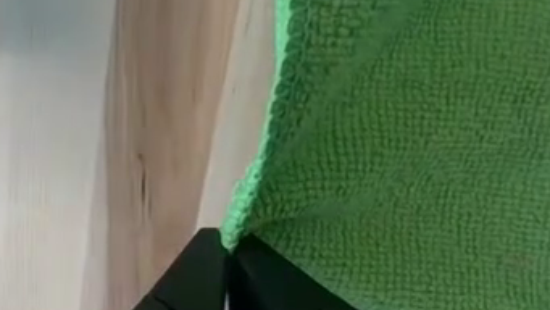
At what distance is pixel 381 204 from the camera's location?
0.140m

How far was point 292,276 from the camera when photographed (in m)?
0.083

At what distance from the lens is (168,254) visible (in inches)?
7.44

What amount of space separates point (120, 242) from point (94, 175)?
28 mm

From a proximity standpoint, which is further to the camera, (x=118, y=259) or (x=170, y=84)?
(x=118, y=259)

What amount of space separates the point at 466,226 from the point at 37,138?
0.497ft

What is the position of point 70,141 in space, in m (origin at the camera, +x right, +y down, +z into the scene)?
(-0.078, -0.005, 0.189)

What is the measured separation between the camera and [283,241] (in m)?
0.131

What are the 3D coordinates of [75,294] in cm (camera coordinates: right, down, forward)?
(-8.4, 5.9, 20.7)

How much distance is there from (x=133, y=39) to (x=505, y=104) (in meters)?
0.111

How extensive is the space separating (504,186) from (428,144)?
22 mm

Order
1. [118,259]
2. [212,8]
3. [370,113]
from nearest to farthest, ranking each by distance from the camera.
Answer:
[370,113]
[212,8]
[118,259]

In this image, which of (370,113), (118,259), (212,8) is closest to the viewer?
(370,113)

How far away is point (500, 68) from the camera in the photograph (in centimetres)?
13.7

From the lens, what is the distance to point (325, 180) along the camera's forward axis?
0.431 feet

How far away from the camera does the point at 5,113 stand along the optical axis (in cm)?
19.5

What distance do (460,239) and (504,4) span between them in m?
0.059

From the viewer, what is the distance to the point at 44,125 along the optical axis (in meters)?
0.190

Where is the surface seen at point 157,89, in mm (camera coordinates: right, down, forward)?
(-40, -22, 174)

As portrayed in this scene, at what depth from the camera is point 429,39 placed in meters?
0.135

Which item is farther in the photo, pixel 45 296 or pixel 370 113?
pixel 45 296

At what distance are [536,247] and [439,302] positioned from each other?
1.09 inches

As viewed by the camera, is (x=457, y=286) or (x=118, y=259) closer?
(x=457, y=286)
